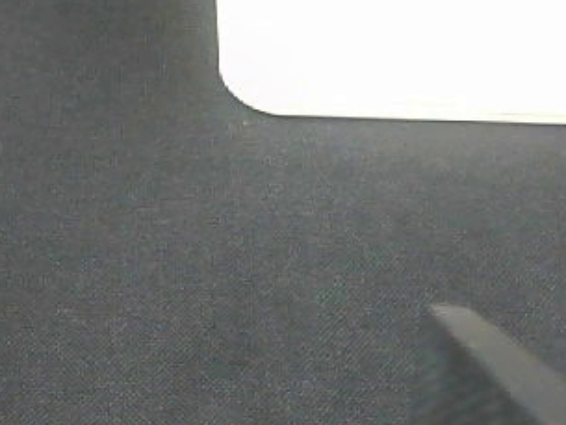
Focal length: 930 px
In camera coordinates, the spot at pixel (x=138, y=329) has a depth of 393 millimetres.
Measured from the camera, the spot at pixel (x=563, y=357) is 418 millimetres away.
Relative to the camera, the spot at pixel (x=537, y=166) sits at a depth of 478 millimetres.
The spot at pixel (x=338, y=216) lies at roughly 442 millimetres from the camera.
